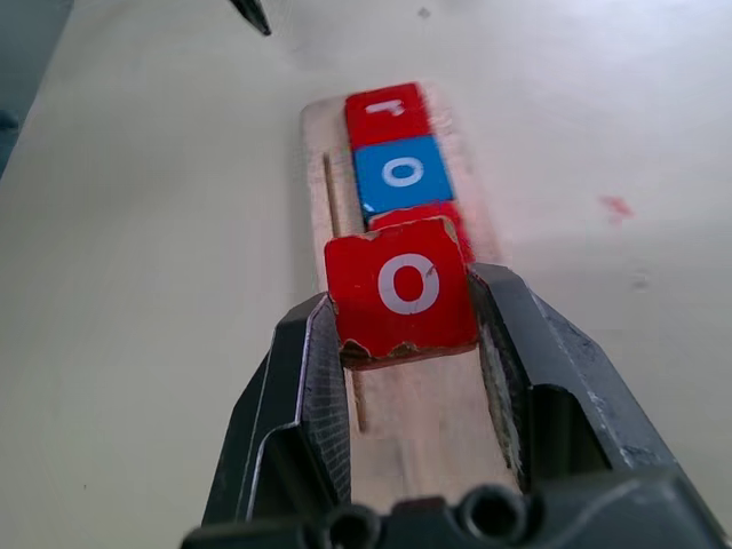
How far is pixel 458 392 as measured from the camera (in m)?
0.128

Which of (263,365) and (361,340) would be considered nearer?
(263,365)

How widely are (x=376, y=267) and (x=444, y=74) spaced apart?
0.452 ft

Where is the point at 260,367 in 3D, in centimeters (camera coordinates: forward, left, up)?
(7.3, 1.6, -1.5)

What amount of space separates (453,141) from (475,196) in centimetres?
2.7

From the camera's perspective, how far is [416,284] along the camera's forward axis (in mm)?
99

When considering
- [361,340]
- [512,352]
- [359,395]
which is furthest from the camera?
[359,395]

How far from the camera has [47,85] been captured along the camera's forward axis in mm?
231

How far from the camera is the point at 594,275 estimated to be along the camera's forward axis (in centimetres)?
14.7

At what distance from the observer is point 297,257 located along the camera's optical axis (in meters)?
0.161

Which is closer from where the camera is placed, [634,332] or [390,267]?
[390,267]

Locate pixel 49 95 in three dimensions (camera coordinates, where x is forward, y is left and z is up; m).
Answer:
(0.227, 0.158, 0.091)

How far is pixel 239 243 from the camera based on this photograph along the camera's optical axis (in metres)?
0.166

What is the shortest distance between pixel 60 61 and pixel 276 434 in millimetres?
270

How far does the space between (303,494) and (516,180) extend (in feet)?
0.461

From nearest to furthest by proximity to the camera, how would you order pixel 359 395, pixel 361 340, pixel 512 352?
1. pixel 512 352
2. pixel 361 340
3. pixel 359 395

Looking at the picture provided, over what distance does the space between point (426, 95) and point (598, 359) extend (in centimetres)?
14.9

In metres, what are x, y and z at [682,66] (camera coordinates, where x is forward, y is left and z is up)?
(0.190, -0.137, 0.088)

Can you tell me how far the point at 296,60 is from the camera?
21.8 cm

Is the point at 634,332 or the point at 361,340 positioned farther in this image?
the point at 634,332

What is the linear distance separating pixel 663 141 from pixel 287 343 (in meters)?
0.172

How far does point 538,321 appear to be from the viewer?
7.0 cm

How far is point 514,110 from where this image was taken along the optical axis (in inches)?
7.35
